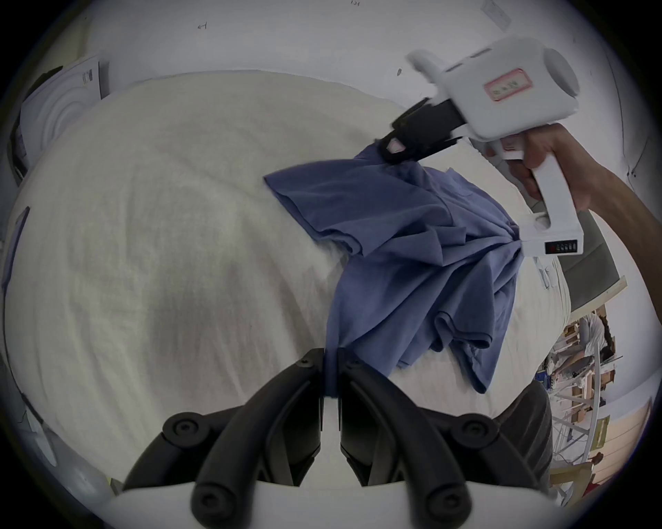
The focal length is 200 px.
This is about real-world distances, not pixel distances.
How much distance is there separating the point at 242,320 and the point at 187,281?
52mm

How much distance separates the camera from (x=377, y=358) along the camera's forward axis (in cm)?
13.2

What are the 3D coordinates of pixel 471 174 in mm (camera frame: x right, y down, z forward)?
(423, -273, 450)

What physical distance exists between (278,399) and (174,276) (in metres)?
0.120

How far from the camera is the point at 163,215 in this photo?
0.130 meters

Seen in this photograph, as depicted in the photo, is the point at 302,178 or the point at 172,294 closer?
the point at 172,294

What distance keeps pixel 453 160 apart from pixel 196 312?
65.2cm

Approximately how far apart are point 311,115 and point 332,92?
29.7 centimetres

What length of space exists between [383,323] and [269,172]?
18.5cm

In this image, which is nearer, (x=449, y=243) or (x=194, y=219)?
(x=194, y=219)

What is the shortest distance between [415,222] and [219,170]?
0.696 feet

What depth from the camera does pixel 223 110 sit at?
23.2cm

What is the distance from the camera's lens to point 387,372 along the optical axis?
129 millimetres

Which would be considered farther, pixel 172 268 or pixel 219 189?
pixel 219 189

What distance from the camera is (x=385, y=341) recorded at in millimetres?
137

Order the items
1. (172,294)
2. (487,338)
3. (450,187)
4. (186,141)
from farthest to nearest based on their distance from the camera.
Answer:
(450,187) → (186,141) → (487,338) → (172,294)

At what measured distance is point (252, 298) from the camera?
13.1 centimetres

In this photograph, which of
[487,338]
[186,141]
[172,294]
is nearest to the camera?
[172,294]

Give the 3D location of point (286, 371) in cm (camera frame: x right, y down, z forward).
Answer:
(-2.1, 5.0, 8.2)

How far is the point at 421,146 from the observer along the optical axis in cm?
18.8

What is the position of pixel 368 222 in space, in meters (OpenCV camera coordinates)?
(0.033, -0.038, 0.170)

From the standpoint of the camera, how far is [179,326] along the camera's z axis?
0.343ft

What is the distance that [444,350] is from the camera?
16.3 centimetres
